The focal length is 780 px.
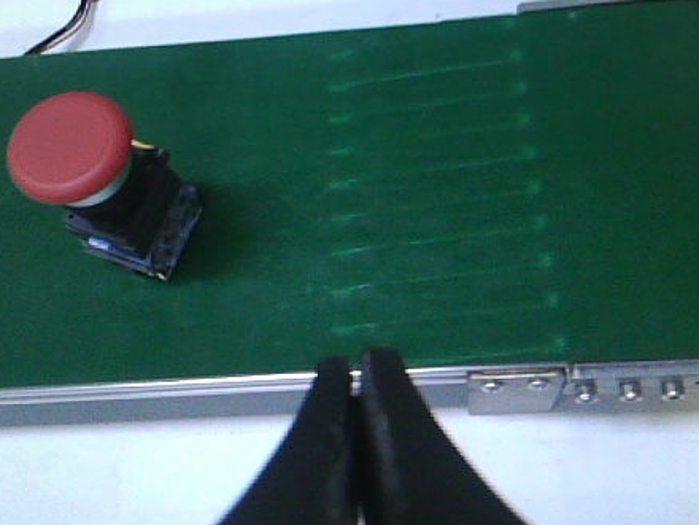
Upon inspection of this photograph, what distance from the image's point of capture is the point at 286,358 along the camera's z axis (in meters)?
0.280

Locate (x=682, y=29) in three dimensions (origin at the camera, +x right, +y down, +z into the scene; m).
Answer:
(0.132, -0.092, 0.305)

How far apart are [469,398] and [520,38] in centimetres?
14.4

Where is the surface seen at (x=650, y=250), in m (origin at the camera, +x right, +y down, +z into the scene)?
(0.106, -0.004, 0.276)

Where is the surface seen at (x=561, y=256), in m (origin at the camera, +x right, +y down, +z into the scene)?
(0.076, -0.002, 0.280)

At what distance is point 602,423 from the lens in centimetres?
32.4

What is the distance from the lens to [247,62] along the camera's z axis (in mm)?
325

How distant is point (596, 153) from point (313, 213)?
0.357ft

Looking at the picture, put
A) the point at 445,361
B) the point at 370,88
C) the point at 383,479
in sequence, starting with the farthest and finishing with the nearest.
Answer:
the point at 370,88 → the point at 445,361 → the point at 383,479

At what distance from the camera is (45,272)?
0.303 m

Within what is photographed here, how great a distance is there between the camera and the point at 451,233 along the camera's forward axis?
0.945ft

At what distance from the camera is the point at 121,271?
300mm

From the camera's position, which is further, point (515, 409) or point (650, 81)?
point (515, 409)

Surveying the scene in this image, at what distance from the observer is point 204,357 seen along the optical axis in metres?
0.284

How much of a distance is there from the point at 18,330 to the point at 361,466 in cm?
23.6

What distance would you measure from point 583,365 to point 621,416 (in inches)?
2.88

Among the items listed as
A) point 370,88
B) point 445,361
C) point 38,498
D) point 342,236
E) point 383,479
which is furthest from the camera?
point 38,498

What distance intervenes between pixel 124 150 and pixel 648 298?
0.179 m

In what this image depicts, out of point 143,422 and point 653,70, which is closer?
point 653,70

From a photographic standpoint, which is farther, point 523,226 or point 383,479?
point 523,226

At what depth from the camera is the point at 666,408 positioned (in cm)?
32.3

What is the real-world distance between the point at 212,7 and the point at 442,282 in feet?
0.767

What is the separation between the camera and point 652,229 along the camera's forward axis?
0.279m
